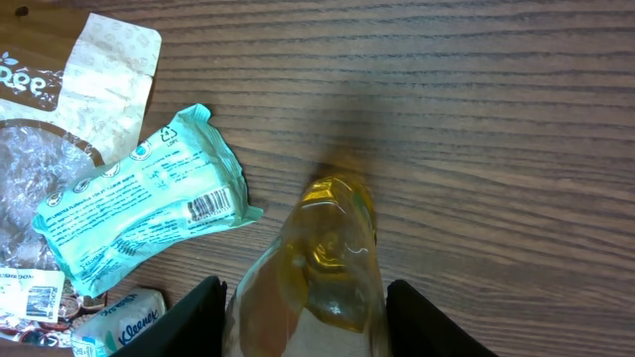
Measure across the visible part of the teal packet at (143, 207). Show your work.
Physical span ~ 12.3 cm
Edges: (56, 257), (234, 156)
Span in the image = sqrt((234 - 56)**2 + (257 - 156)**2) = 205 px
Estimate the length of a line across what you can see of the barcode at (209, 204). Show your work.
Physical span ~ 2.3 cm
Edges: (190, 211), (227, 199)
Span in the image = sqrt((227 - 190)**2 + (211 - 199)**2) = 39 px
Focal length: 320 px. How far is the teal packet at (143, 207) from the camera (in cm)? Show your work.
Depth = focal length * physical span / span in the image = 320 * 12.3 / 205 = 19.2 cm
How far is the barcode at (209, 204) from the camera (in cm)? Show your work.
Depth = focal length * physical span / span in the image = 320 * 2.3 / 39 = 18.9 cm
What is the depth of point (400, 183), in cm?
19.3
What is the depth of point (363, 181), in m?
0.195
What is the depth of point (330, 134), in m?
0.193
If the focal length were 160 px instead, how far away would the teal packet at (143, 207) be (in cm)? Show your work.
Depth = focal length * physical span / span in the image = 160 * 12.3 / 205 = 9.6 cm
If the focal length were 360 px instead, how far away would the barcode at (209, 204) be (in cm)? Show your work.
Depth = focal length * physical span / span in the image = 360 * 2.3 / 39 = 21.2 cm
